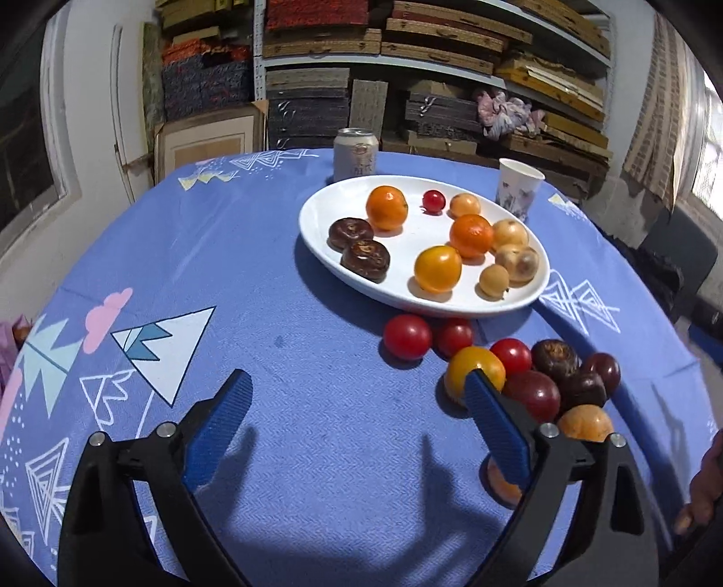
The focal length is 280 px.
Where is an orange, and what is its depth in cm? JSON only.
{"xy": [387, 208], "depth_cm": 26.4}
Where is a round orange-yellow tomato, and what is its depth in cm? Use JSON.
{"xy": [438, 266], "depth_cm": 20.2}
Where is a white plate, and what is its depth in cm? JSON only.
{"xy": [345, 198], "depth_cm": 31.4}
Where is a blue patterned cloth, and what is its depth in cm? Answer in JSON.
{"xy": [345, 477], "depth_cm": 12.6}
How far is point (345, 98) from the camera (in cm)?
105.1
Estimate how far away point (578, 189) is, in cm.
111.1
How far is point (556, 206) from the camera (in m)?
0.437
